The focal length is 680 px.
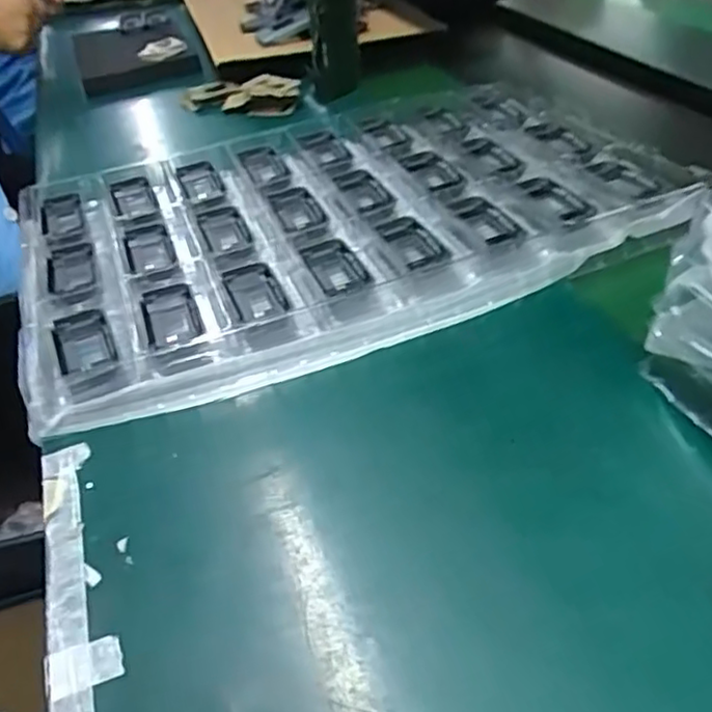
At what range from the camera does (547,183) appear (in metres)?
0.557

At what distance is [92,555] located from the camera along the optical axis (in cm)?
34.6

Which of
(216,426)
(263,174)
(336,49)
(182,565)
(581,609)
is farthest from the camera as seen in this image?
(336,49)

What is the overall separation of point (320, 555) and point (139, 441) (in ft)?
0.462

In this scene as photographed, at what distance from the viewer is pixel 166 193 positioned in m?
0.638

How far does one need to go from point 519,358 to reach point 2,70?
1.283m

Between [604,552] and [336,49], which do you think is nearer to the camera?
[604,552]

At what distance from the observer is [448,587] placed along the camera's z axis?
31.5 centimetres

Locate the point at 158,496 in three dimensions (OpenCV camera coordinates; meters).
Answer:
(-0.108, 0.076, 0.371)

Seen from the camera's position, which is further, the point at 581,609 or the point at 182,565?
the point at 182,565

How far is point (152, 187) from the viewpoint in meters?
0.620

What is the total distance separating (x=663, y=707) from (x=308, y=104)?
0.690 meters

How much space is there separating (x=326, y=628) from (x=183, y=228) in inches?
14.79

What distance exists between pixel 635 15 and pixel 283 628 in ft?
4.913

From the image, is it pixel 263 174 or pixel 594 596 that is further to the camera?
pixel 263 174

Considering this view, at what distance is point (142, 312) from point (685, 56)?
4.843ft

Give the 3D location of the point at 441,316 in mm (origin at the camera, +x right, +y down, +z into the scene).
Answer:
(58, -27, 463)

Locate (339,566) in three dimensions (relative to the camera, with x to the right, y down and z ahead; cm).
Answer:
(-0.8, 9.9, 32.7)

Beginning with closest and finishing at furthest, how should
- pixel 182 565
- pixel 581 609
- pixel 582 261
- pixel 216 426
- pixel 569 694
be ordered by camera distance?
pixel 569 694 < pixel 581 609 < pixel 182 565 < pixel 216 426 < pixel 582 261

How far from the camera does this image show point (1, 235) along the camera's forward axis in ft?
2.908

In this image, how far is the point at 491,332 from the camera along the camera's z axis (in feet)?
1.474

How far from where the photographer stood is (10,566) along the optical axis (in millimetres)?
604

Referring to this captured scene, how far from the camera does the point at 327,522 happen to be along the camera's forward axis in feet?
1.131
